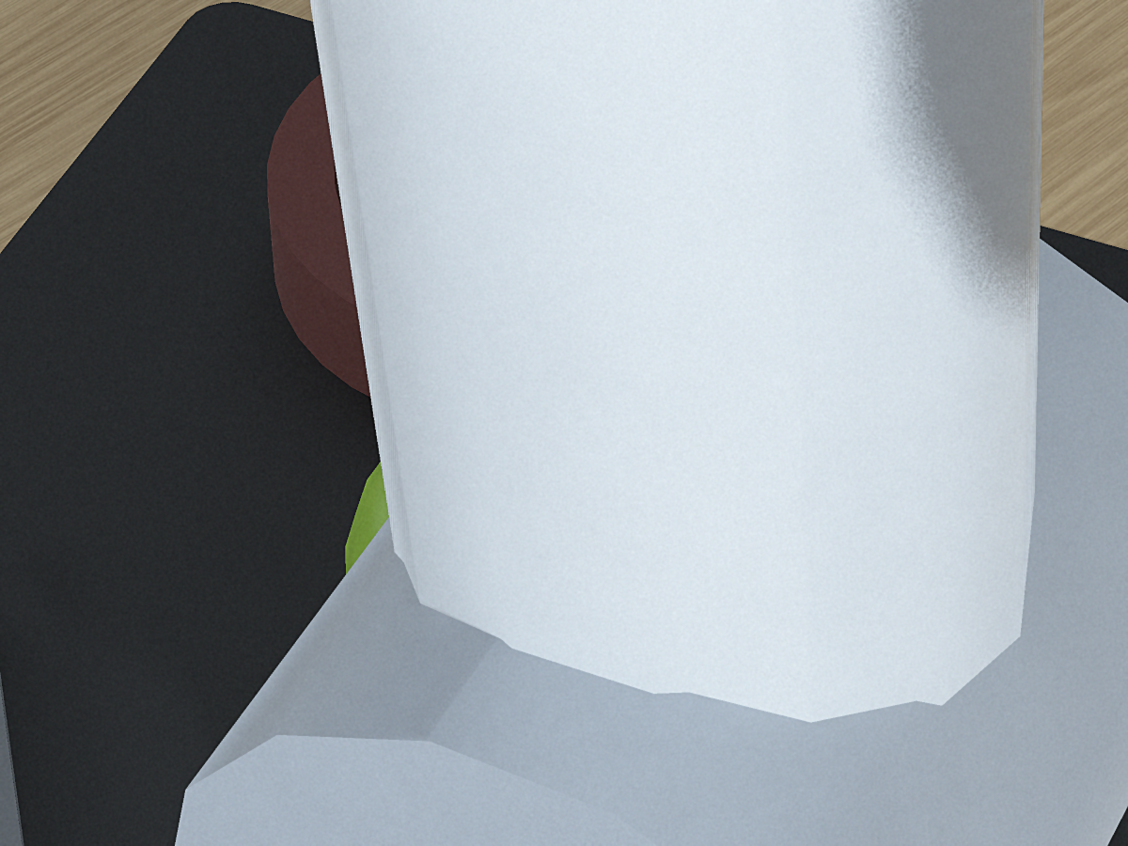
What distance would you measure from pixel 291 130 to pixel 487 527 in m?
0.338

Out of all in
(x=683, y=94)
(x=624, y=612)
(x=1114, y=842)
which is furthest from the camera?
(x=1114, y=842)

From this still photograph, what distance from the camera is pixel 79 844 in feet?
2.122

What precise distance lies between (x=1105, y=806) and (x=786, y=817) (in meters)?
0.066

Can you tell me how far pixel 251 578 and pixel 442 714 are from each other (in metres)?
0.272

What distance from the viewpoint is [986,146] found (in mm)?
390

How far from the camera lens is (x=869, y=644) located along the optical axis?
425mm

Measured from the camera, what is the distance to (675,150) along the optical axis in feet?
1.210

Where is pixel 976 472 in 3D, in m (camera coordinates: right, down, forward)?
(0.048, 0.006, 0.421)

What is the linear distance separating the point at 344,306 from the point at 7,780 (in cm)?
12.5

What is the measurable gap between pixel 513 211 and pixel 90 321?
37.2cm

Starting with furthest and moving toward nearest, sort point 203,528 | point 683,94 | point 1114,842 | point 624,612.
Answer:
1. point 203,528
2. point 1114,842
3. point 624,612
4. point 683,94

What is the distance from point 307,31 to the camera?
805mm

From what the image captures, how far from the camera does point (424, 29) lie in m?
0.369

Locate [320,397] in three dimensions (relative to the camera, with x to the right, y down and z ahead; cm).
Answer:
(-4.9, -0.5, 72.5)

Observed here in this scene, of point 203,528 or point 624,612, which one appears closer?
point 624,612

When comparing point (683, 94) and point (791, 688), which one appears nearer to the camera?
point (683, 94)

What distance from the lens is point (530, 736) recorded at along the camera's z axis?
1.379 ft

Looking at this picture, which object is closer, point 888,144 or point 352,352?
point 888,144

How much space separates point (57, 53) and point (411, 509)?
0.392m

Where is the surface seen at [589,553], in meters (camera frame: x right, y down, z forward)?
(0.003, 0.015, 0.412)

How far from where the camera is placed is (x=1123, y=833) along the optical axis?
0.647m

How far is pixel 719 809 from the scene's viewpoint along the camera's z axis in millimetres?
418
